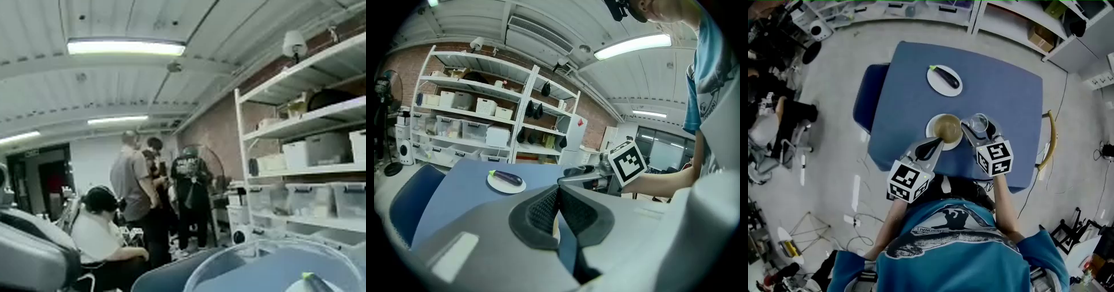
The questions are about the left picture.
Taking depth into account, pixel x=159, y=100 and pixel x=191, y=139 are 1.24 m apart.
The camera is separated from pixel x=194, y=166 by 2.85 m.
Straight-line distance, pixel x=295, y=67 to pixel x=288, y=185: 0.96 m.
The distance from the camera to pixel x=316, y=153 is 1.38 m.
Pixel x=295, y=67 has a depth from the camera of 1.56 m.
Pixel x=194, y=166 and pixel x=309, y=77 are 1.73 m apart.
